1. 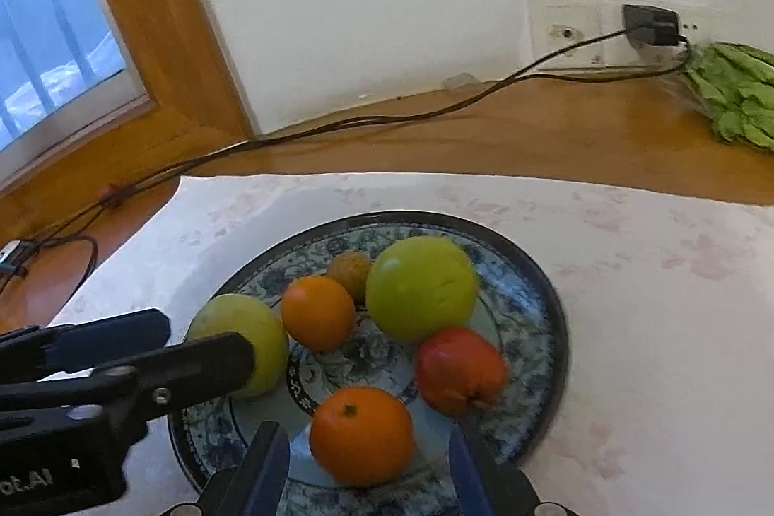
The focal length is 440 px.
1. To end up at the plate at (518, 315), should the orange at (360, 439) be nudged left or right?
Right
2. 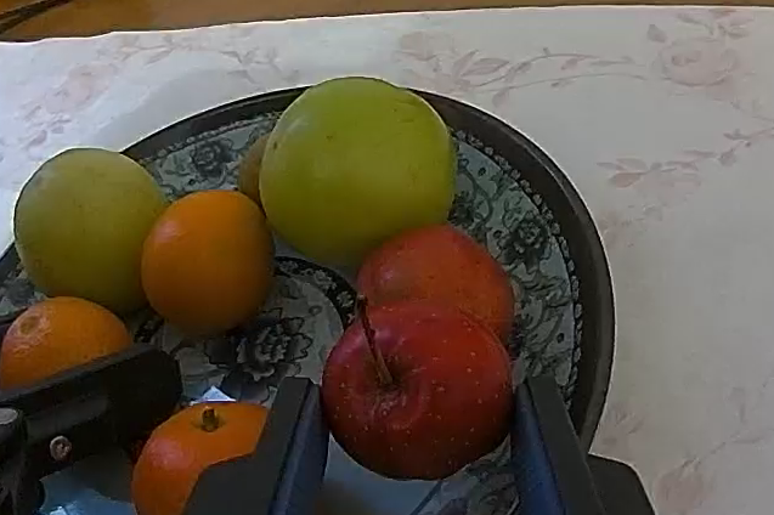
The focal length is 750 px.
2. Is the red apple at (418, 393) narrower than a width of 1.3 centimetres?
No
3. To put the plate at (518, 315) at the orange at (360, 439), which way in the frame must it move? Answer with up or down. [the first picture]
Down
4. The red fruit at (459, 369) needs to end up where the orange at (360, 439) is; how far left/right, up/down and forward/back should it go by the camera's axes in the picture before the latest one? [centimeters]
Left: 3.2 centimetres; down: 2.1 centimetres; back: 0.9 centimetres
